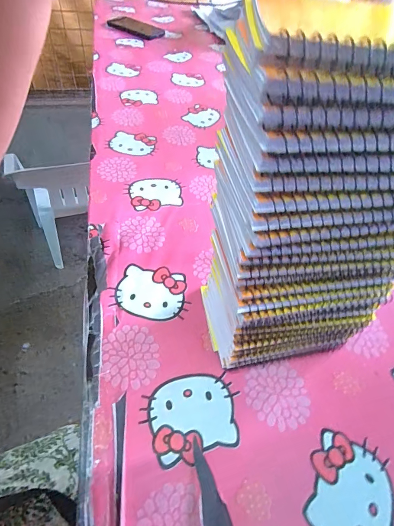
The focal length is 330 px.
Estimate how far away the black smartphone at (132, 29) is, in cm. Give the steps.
Edge pixels: (110, 19), (162, 37)
True span parallel to the image plane ≈ 16.1 cm
Apparent span = √((162 - 110)² + (37 - 19)²) = 55 px
Depth = focal length × true span / apparent span = 330 × 16.1 / 55 = 96.6 cm
